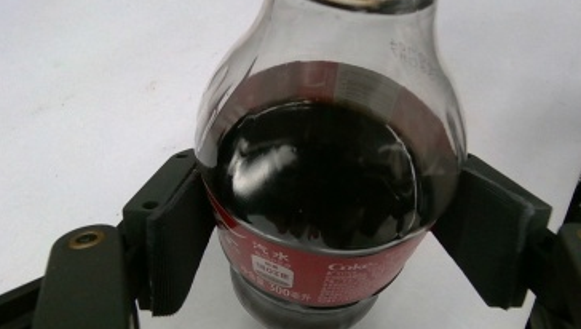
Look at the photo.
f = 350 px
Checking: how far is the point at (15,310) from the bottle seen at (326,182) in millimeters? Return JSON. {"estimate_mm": 62}
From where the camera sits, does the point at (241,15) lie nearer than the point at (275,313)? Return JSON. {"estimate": false}
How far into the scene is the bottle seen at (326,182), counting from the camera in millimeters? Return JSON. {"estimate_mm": 72}
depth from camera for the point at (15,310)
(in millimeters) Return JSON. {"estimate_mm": 63}
